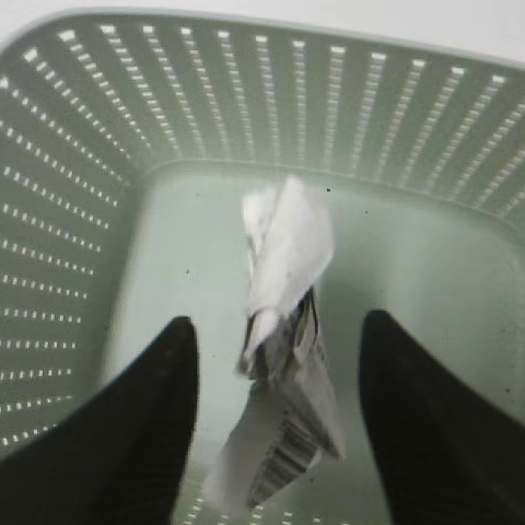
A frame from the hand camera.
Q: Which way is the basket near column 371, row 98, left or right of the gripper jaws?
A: Right.
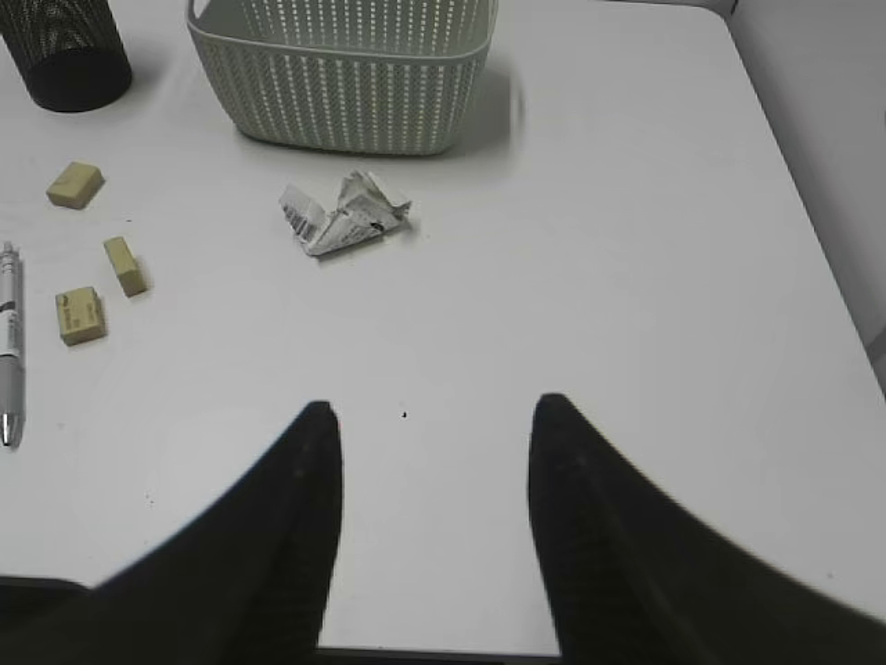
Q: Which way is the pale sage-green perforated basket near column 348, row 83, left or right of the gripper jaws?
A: Left.
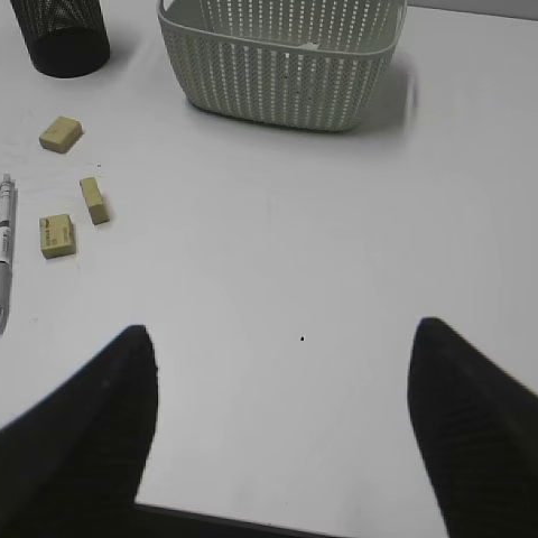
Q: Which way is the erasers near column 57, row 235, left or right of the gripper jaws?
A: Left.
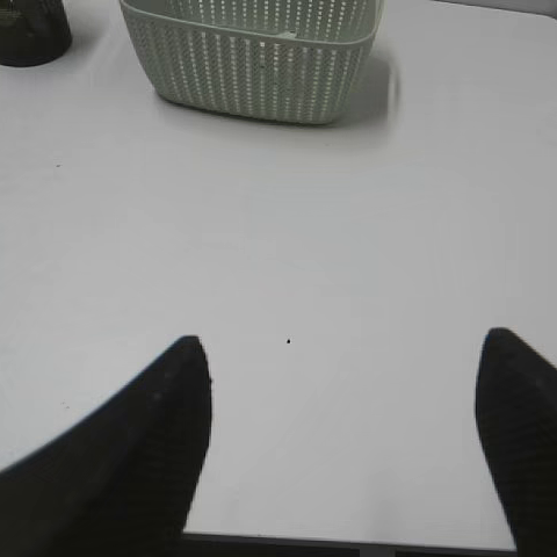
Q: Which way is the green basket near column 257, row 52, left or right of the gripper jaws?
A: Left.
